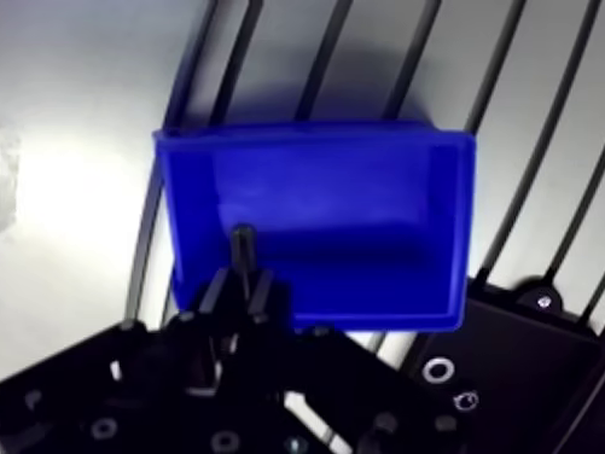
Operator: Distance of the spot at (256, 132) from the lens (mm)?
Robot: roughly 220 mm
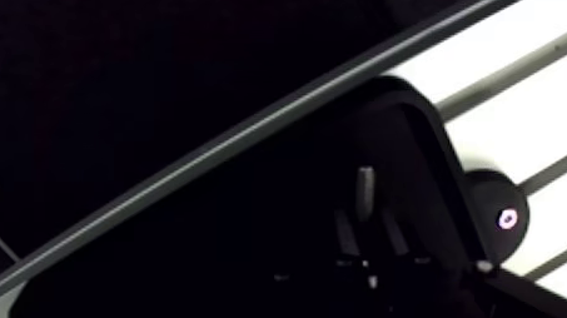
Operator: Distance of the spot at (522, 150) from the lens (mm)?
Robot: roughly 176 mm
